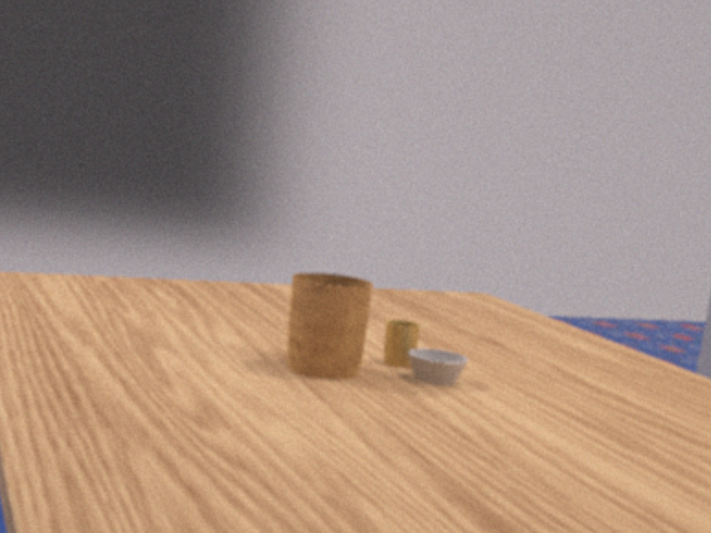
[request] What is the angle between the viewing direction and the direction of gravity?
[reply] about 82 deg
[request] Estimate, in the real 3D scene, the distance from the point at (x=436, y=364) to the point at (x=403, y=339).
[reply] about 7.4 cm
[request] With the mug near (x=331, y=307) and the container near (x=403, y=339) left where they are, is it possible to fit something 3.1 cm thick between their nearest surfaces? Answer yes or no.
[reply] yes
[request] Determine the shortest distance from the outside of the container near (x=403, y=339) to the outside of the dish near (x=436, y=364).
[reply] about 1.7 cm
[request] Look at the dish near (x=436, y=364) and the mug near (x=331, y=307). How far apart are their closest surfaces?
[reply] about 4.7 cm
